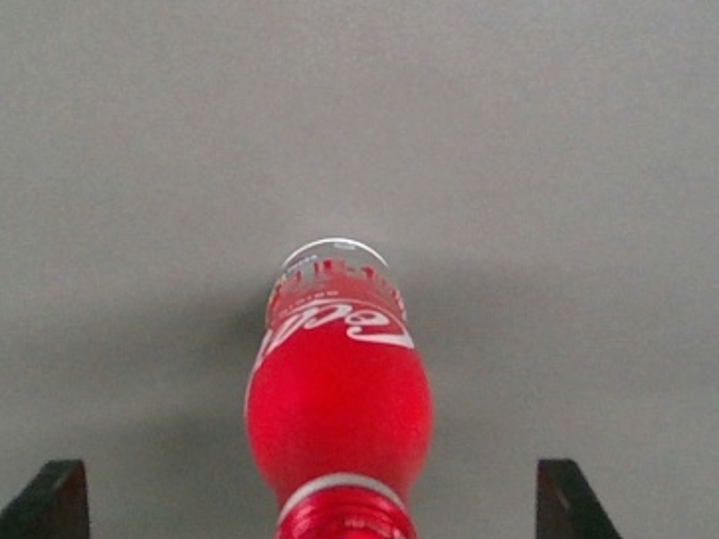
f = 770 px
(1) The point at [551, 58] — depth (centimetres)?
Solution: 29.3cm
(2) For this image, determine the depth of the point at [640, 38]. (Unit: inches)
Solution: 11.5in
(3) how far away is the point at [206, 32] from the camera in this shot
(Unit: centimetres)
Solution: 28.2cm
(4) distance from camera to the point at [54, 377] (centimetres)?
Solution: 31.0cm
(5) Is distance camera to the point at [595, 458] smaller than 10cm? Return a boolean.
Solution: false
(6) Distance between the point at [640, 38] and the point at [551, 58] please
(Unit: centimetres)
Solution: 3.6cm
